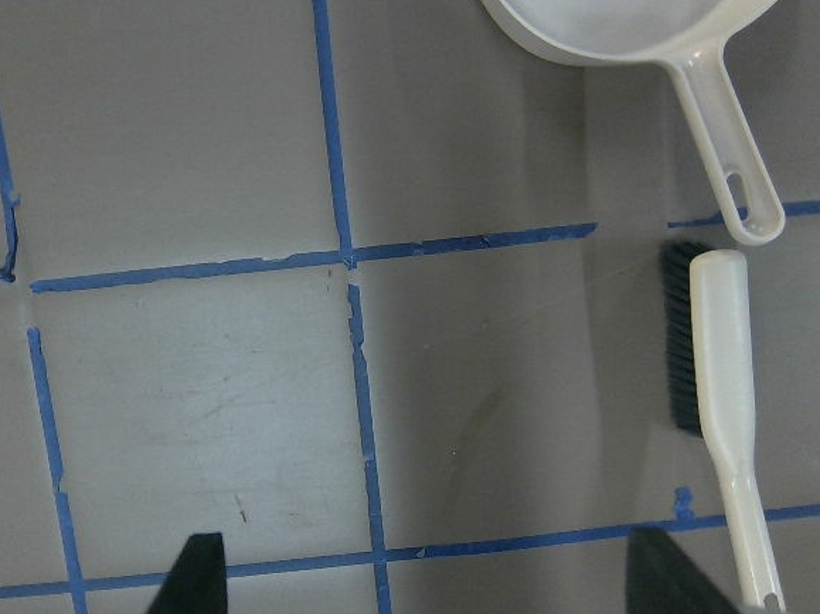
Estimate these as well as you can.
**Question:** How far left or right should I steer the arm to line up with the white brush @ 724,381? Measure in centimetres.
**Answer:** right: 22.6

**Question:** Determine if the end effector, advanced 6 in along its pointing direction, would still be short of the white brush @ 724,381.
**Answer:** yep

